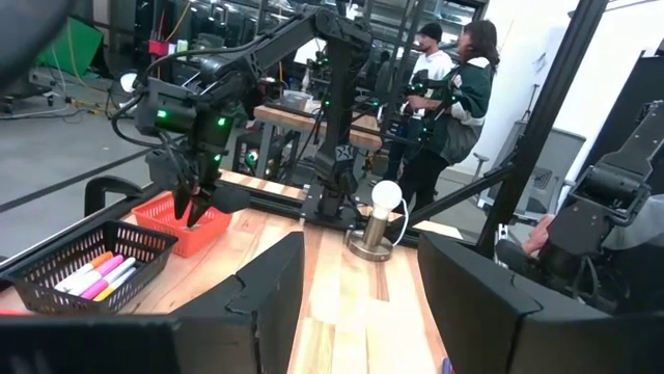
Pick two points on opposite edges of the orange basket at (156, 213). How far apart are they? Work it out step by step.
Real span ≈ 13.7 cm
Edges: (132, 210), (215, 238)
Span in pixels = √((215 - 132)² + (238 - 210)²) = 88 px
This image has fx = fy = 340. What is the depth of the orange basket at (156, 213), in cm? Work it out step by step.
Depth = focal length × real span / span in pixels = 340 × 13.7 / 88 = 52.9 cm
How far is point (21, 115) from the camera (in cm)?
323.2
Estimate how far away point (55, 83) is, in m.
3.985
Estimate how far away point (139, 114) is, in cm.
45.4
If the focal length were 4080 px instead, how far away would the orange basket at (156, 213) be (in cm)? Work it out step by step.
Depth = focal length × real span / span in pixels = 4080 × 13.7 / 88 = 635.2 cm
